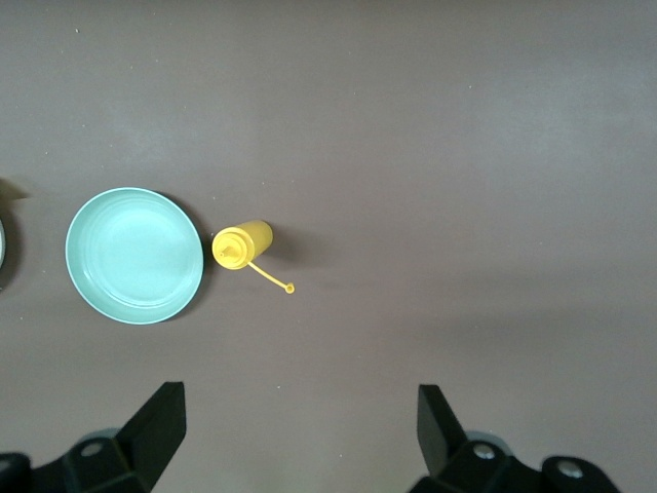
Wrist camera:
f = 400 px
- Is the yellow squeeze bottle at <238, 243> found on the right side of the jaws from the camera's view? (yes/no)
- no
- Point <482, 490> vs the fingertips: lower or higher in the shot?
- Point <482, 490> is lower in the shot.
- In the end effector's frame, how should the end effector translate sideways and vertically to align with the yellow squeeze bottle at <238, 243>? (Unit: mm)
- Move 88 mm to the left and 32 mm up.
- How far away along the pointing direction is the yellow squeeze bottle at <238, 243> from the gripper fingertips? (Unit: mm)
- About 280 mm, forward only.
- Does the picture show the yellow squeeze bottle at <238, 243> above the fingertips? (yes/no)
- Yes.
